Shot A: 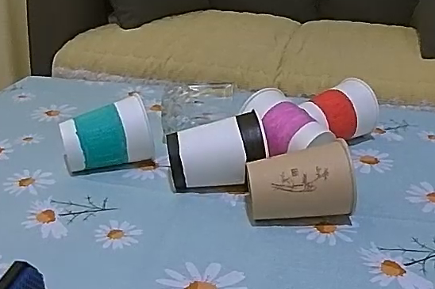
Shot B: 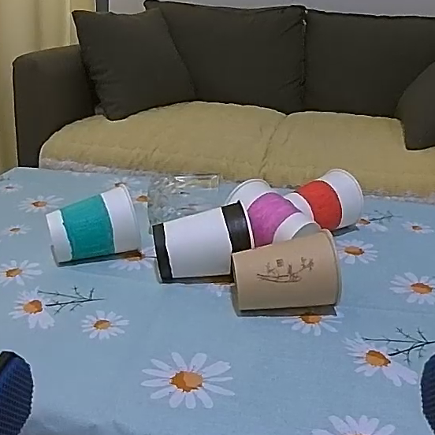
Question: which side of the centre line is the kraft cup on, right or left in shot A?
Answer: Right.

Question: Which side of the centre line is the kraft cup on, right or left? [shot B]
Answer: Right.

